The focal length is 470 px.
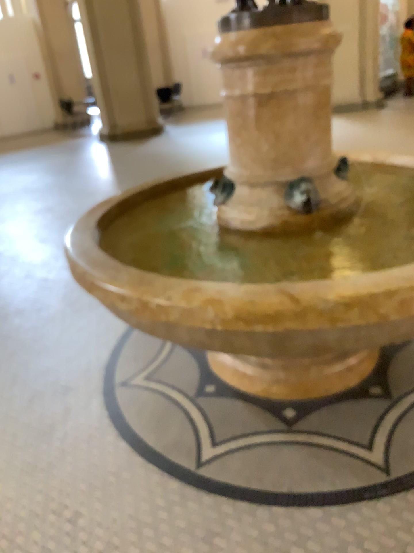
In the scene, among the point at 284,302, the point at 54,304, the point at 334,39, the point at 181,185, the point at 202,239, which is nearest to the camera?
the point at 284,302

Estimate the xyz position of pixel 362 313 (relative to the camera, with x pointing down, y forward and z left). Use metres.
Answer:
(0.11, 1.31, -0.43)

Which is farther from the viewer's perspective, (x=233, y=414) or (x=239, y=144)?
(x=233, y=414)

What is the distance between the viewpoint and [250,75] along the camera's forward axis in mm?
1779

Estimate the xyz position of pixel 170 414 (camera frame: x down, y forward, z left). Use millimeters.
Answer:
(631, 2123, 169)

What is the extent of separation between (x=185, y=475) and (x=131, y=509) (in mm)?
232

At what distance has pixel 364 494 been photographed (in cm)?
163

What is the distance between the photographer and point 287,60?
1723 mm

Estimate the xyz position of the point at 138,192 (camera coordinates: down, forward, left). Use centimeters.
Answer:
(-47, 266, 39)

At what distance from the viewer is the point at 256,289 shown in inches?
53.3

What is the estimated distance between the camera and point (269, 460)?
1.82m

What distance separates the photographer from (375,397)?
2064 millimetres

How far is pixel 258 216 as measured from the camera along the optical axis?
1942mm

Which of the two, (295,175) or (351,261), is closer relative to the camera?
(351,261)

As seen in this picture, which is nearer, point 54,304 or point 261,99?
point 261,99

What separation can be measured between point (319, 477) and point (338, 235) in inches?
37.3

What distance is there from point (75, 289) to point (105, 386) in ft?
4.35

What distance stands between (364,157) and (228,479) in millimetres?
1974

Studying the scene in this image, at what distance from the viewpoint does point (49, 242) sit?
14.9 ft

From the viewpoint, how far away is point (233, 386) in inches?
87.6

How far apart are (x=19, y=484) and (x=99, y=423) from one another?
40 centimetres

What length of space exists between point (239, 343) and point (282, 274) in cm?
43

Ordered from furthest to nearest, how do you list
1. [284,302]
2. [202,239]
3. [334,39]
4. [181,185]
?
[181,185] → [202,239] → [334,39] → [284,302]
